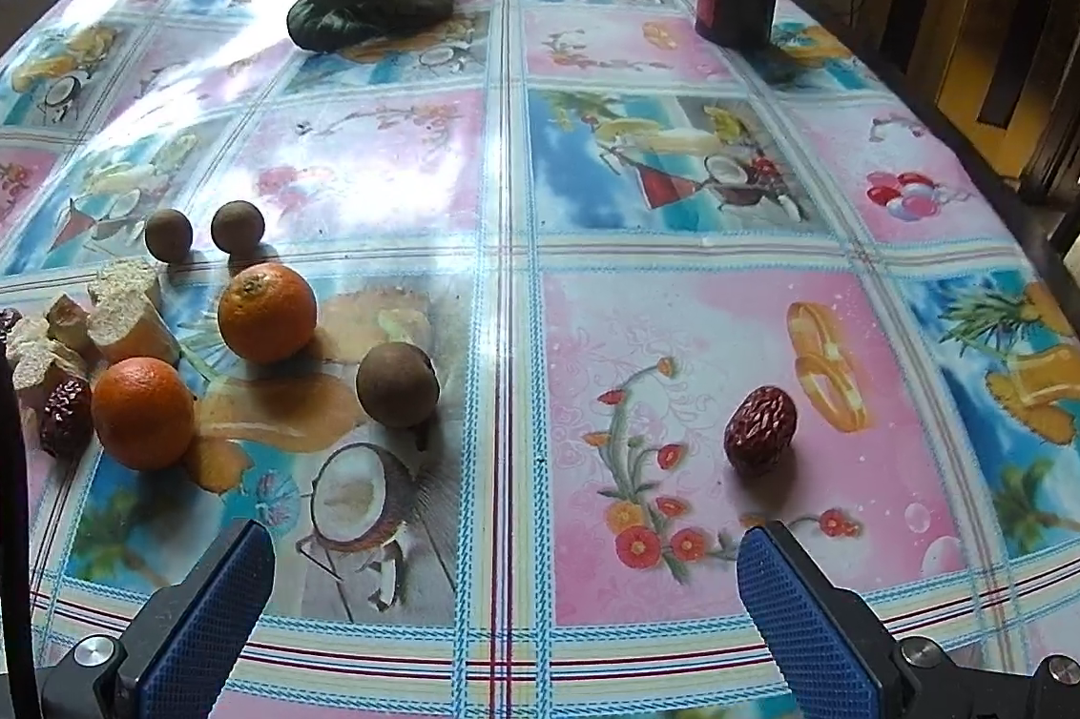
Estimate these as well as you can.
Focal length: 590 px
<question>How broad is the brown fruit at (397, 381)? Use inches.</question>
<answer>0.9 inches.</answer>
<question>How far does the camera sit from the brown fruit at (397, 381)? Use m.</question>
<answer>0.160 meters.</answer>
